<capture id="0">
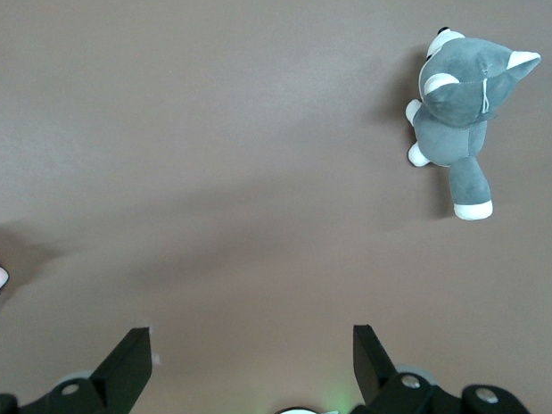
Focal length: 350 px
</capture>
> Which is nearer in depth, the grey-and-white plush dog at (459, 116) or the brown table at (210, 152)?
The grey-and-white plush dog.
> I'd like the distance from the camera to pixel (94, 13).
55 cm.
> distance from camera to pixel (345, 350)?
68 cm.
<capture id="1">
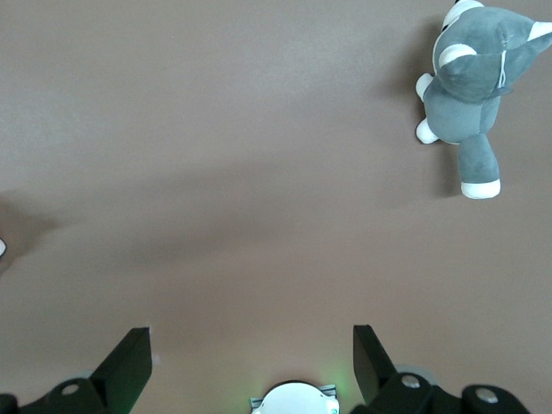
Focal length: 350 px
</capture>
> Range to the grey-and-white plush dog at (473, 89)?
44 cm.
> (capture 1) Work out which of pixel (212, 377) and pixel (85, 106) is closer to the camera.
Pixel (85, 106).
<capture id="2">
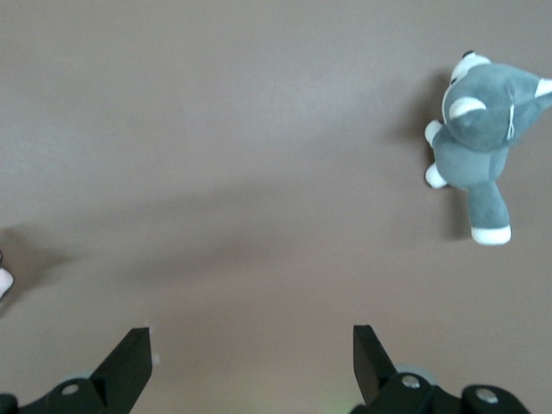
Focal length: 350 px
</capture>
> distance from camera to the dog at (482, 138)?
45 cm.
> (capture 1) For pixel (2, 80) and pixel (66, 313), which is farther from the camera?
Pixel (66, 313).
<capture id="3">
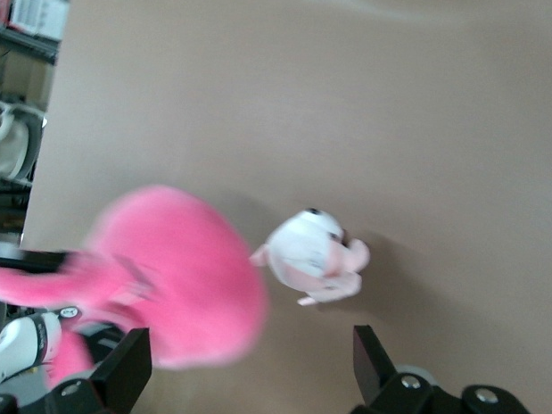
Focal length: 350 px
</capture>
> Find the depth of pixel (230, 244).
39 cm.
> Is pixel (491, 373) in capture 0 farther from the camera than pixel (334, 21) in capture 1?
Yep.
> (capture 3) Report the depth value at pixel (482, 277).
47 cm.
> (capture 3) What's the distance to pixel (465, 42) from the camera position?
49 cm.
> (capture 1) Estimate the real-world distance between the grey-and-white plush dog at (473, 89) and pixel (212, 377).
70 cm.
